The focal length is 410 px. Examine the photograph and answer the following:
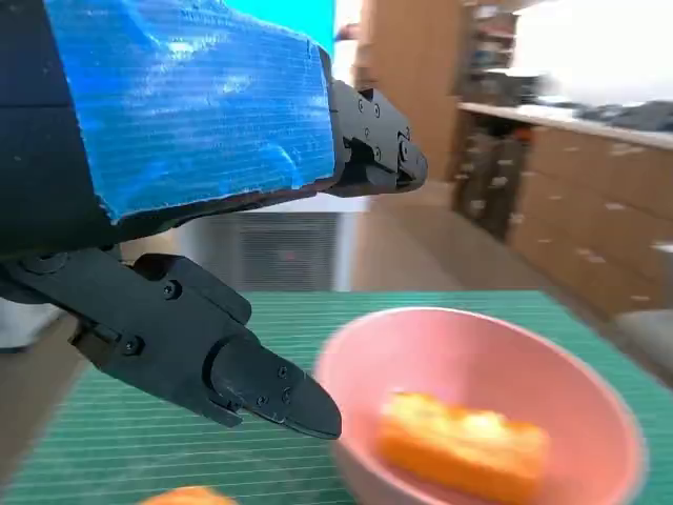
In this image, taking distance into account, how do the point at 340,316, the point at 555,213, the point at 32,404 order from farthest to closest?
the point at 555,213 > the point at 32,404 > the point at 340,316

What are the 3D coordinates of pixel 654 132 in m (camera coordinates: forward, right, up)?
(1.829, 1.429, 0.551)

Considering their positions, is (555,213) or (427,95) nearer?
(555,213)

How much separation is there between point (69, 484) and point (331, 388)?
7.55 inches

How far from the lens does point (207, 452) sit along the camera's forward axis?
31.1 cm

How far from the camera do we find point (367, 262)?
88.18 inches

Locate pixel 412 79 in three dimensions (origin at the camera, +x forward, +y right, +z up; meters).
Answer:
(3.223, 0.607, 1.378)

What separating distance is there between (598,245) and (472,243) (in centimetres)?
82.3

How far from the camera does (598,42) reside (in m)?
2.28

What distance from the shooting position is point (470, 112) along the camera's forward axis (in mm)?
3035

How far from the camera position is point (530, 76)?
274.9 centimetres

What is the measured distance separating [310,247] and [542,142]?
5.157 feet

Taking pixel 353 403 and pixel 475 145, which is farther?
pixel 475 145

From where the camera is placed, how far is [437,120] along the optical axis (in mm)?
3316

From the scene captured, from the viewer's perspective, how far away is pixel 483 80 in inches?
121.16

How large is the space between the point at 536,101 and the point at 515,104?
138 millimetres

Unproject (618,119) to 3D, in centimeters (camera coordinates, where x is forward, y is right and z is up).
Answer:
(201.4, 139.8, 66.9)

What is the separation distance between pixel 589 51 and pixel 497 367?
8.925 feet

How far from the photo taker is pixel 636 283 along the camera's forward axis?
66.94 inches

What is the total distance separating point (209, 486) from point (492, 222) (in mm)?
2716

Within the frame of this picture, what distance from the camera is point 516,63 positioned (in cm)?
297.3

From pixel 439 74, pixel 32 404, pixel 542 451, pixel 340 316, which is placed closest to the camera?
pixel 542 451

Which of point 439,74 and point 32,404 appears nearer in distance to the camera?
point 32,404
